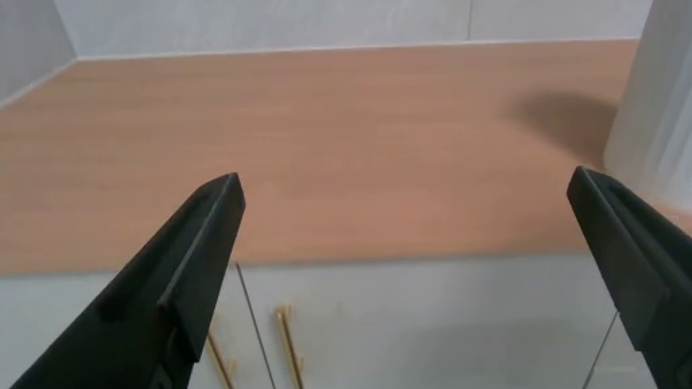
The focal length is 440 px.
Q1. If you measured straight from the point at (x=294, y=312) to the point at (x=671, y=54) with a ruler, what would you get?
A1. I'd say 0.427 meters.

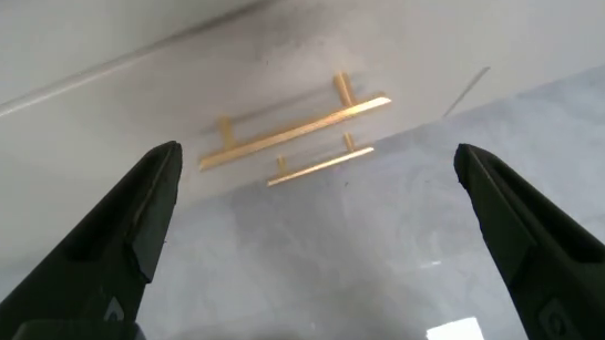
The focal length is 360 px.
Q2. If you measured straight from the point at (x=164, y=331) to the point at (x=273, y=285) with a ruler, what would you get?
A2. I'd say 0.264 meters.

